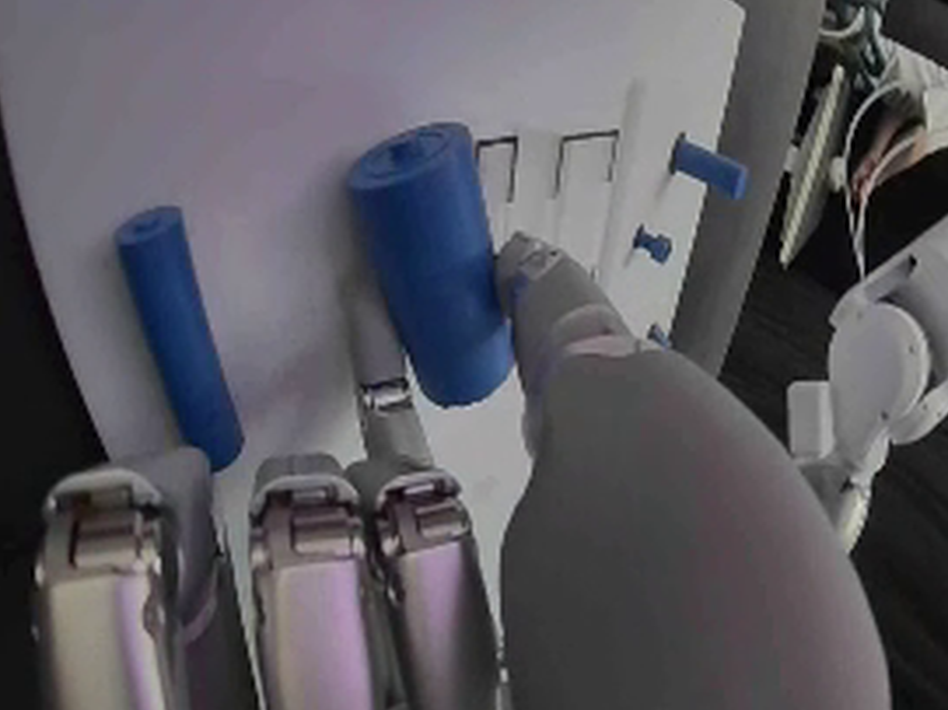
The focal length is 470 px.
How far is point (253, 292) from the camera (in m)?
0.106
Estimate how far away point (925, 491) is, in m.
1.350
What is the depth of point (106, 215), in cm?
7.1
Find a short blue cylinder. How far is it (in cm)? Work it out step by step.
Location: (428, 260)
Edges: (375, 280), (491, 255)
Size in pixels = √((491 - 375)² + (280 - 255)²) = 119 px
Real size ≈ 3.2 cm
Distance = focal length · real size / size in pixels = 470 · 3.2 / 119 = 12.6 cm
